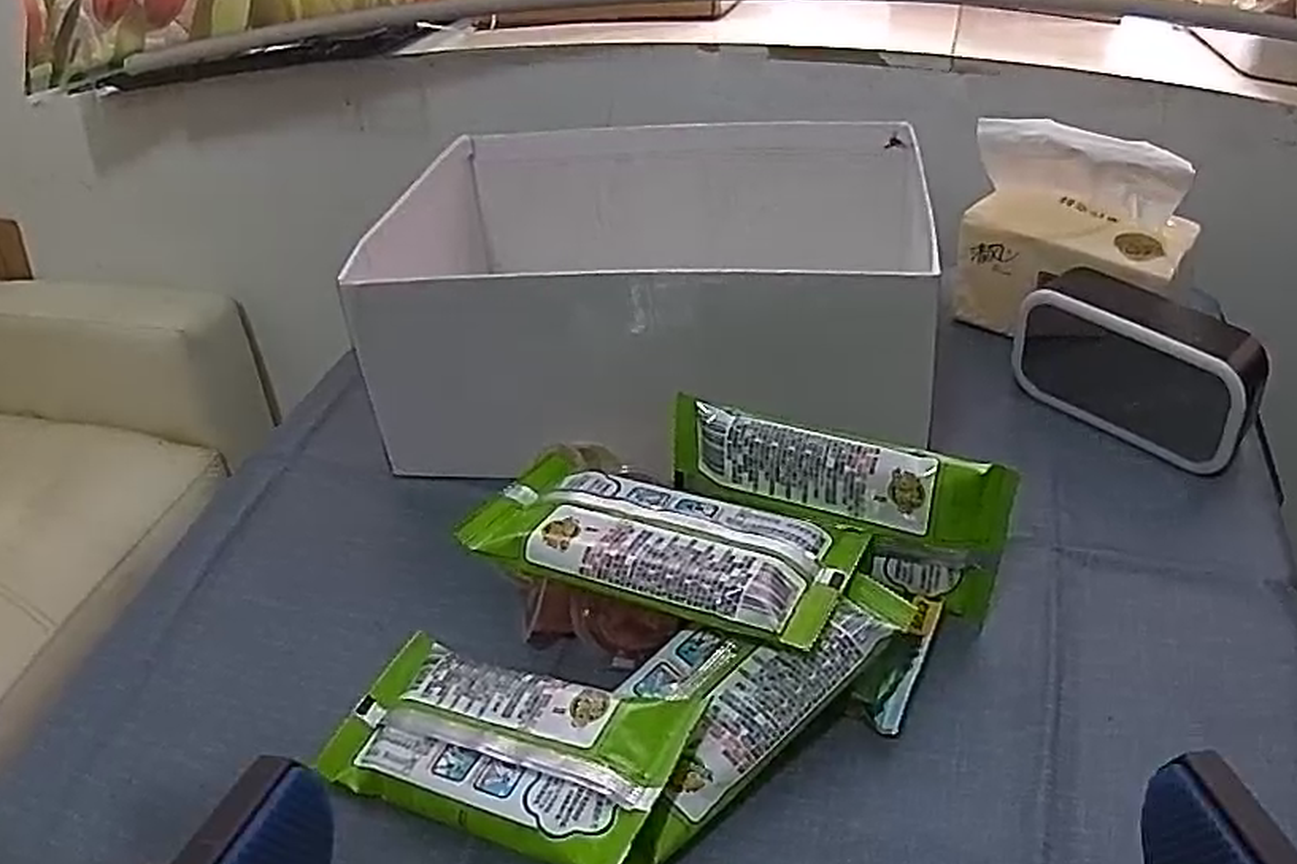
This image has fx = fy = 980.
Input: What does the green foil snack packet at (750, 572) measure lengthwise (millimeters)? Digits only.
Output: 150
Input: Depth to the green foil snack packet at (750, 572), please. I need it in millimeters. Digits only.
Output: 364
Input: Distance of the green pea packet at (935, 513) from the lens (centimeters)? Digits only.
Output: 39.0
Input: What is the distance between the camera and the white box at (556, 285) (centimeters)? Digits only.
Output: 43.1
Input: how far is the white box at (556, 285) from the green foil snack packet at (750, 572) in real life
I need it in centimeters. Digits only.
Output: 16.5
